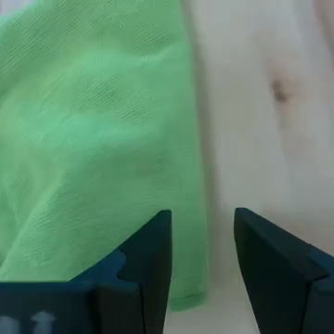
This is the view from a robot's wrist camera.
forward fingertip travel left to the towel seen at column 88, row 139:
0.04m.
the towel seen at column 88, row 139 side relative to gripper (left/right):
Left.
